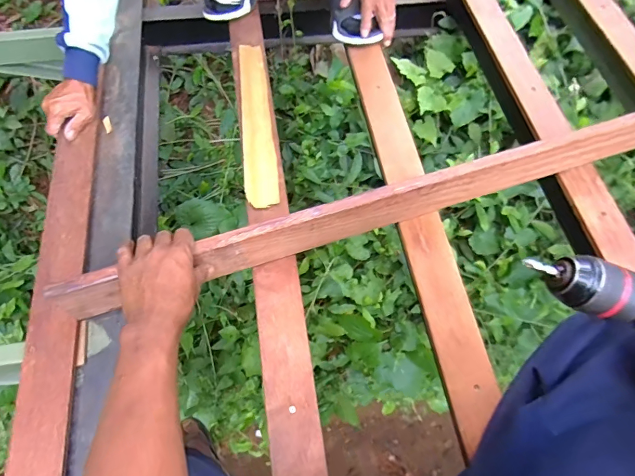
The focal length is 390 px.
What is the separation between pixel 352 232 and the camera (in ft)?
1.867

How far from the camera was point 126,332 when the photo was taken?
1.216ft

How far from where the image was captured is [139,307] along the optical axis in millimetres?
386

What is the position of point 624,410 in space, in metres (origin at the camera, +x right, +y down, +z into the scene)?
(0.262, 0.149, 0.365)

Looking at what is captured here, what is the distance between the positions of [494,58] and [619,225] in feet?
1.288

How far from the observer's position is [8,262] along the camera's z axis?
915mm

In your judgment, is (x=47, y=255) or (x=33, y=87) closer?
(x=47, y=255)

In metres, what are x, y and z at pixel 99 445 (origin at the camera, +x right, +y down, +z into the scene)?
(-0.162, 0.154, 0.277)

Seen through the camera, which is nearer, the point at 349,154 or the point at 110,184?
the point at 110,184

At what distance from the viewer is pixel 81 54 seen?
0.635 metres

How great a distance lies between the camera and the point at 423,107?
92.4 cm

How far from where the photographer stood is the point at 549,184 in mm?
713

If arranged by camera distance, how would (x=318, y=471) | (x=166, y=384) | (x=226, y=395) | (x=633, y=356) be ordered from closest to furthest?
(x=166, y=384) → (x=633, y=356) → (x=318, y=471) → (x=226, y=395)

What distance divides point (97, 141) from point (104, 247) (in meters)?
0.204

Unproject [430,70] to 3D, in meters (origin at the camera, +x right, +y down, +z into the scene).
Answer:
(0.273, -0.412, 0.997)

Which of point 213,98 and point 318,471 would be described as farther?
point 213,98

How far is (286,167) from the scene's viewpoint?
1.079m

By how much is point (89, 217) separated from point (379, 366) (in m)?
0.804

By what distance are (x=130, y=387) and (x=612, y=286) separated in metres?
0.383

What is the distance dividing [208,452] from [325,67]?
3.491 ft

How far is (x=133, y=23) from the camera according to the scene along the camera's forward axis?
31.58 inches

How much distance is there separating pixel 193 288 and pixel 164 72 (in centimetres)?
94.0

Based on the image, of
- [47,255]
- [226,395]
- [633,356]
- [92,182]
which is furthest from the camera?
[226,395]
